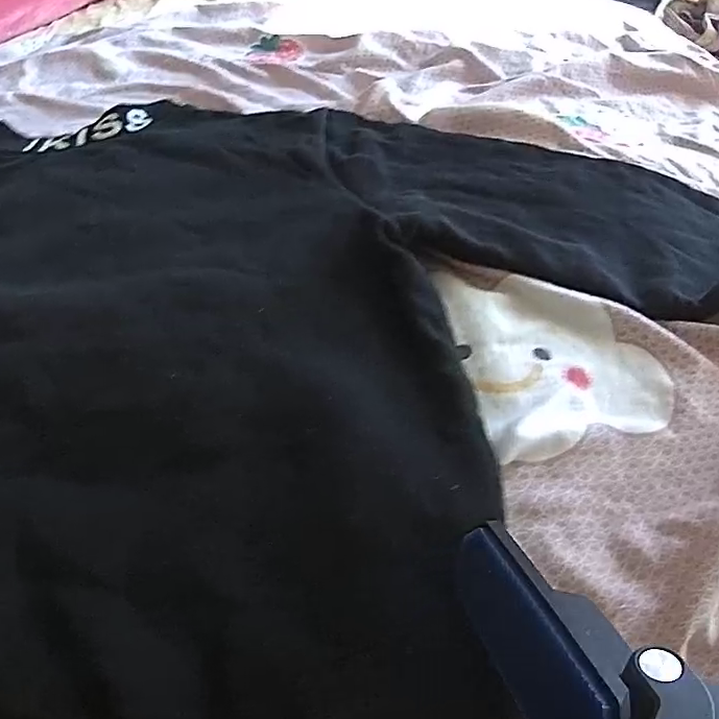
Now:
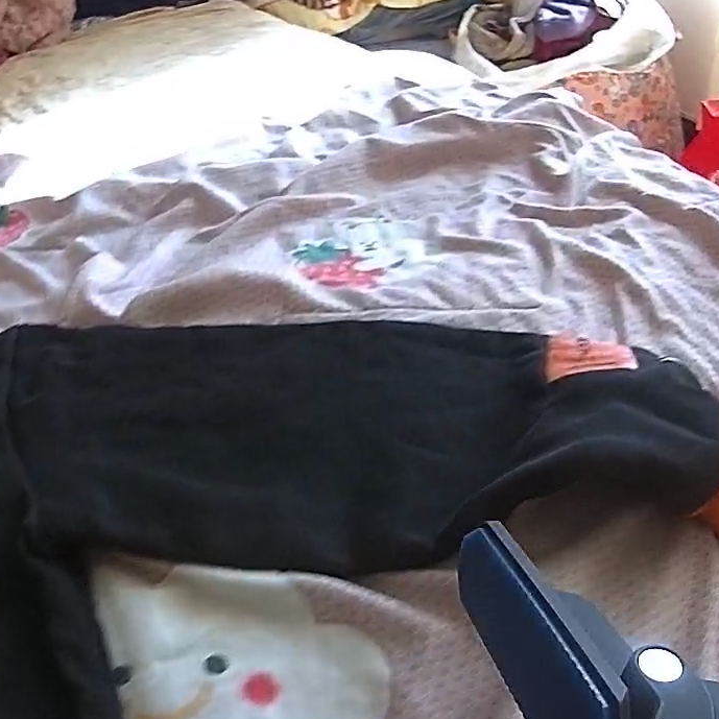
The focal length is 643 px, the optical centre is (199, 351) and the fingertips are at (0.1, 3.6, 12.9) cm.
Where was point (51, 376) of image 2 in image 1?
[368, 145]
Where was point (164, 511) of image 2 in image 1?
[501, 237]
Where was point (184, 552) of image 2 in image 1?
[520, 265]
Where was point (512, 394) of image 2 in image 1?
out of view
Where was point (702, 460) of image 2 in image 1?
out of view
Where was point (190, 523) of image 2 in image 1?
[525, 247]
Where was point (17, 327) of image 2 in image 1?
[325, 109]
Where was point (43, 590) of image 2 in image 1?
[398, 270]
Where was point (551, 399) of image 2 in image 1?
out of view
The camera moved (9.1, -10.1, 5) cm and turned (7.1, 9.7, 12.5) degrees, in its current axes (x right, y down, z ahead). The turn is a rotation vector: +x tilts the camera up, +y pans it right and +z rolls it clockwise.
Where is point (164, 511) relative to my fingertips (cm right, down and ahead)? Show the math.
Match in image 1: (501, 237)
Lens distortion: too large to triangulate
Depth: about 23.6 cm
Right of the camera = (x - centre x) * depth / focal length = (164 - 199) * 23.6 / 643 = -1.3 cm
Down from the camera = (y - centre y) * depth / focal length = (511 - 351) * 23.6 / 643 = 5.9 cm
From the fingertips = (right, down, depth) - fingertips = (-1.3, 5.9, 23.6) - (0.1, 3.6, 12.9) = (-1.4, 2.3, 10.7) cm
Between the fingers? no
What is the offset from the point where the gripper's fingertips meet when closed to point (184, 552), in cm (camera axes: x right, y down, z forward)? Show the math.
Match in image 1: (520, 265)
Lens distortion: too large to triangulate
Depth: about 22.4 cm
Right of the camera: about -0.5 cm
Down from the camera: about 7.3 cm
From the fingertips = (right, down, depth) - fingertips = (-0.5, 7.3, 22.4) - (0.1, 3.6, 12.9) = (-0.6, 3.7, 9.5) cm
Between the fingers? no
